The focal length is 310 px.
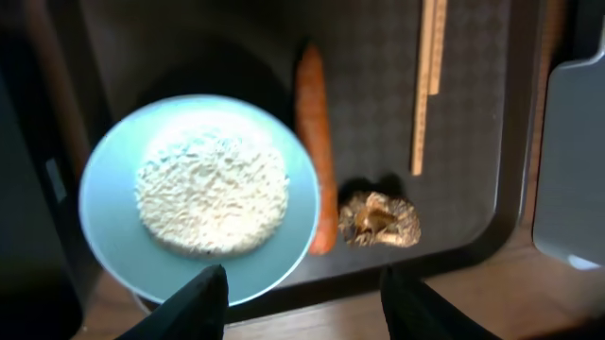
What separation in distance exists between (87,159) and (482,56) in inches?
10.73

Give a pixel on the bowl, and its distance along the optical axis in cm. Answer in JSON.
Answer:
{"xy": [106, 195], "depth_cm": 16.2}

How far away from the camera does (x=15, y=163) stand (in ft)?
0.582

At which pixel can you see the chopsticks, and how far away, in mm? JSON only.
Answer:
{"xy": [427, 86], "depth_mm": 217}

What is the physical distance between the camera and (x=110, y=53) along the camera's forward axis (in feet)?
0.569

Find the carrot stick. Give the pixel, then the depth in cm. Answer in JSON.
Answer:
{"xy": [318, 142], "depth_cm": 19.0}

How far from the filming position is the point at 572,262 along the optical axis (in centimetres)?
25.1

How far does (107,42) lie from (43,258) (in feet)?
0.465

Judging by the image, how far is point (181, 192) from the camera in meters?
0.190

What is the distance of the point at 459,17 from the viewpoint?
209 mm

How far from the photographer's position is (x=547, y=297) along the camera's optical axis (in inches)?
11.92

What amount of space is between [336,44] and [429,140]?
0.324 ft

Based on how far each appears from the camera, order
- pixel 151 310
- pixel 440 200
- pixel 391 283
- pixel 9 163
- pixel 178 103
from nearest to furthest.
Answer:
pixel 391 283
pixel 178 103
pixel 9 163
pixel 151 310
pixel 440 200

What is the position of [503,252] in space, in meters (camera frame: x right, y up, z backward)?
(0.180, -0.074, -0.276)

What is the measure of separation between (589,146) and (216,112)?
10.25 inches

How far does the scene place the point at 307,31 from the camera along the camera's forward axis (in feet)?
0.630

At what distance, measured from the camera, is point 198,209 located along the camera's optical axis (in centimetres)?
19.4

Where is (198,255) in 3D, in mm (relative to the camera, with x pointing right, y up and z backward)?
(-70, -56, -201)

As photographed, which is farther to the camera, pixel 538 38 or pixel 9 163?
pixel 538 38

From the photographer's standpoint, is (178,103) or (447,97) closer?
(178,103)
